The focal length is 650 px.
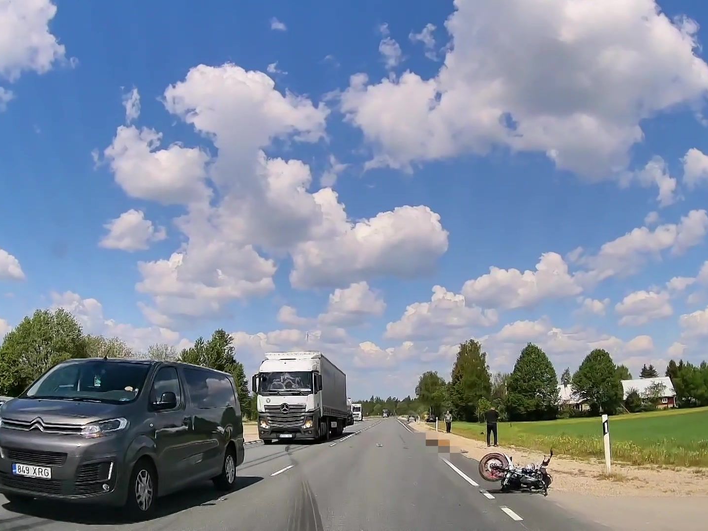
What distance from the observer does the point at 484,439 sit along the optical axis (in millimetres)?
41723

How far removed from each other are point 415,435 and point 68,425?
41.4m

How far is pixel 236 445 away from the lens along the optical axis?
13.3 metres

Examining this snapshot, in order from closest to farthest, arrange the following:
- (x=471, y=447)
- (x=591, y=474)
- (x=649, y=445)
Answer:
(x=591, y=474) → (x=649, y=445) → (x=471, y=447)

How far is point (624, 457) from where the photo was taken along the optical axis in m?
21.7

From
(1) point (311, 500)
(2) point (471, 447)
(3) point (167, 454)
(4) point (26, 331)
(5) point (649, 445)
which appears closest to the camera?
(3) point (167, 454)

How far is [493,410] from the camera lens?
30.8 m

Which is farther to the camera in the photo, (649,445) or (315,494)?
(649,445)

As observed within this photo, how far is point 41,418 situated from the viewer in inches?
337

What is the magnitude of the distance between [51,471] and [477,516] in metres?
6.02

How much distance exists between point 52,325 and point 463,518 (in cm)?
6009

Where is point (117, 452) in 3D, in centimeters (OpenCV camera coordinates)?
(-302, 240, 856)

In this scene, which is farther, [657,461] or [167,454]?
[657,461]

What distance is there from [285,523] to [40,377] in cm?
443

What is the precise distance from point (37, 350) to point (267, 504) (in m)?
56.4

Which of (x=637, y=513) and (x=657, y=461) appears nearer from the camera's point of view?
(x=637, y=513)

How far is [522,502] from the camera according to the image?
38.6ft

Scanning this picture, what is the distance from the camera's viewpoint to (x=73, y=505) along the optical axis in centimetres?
991

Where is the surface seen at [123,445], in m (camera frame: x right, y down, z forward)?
(-2.99, 2.34, 8.68)

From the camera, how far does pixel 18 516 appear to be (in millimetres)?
8825

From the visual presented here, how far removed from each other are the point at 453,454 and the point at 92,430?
2039cm

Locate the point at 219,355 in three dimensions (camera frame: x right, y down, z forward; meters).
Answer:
(-15.34, 10.30, 75.96)

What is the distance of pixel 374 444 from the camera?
33.4 m
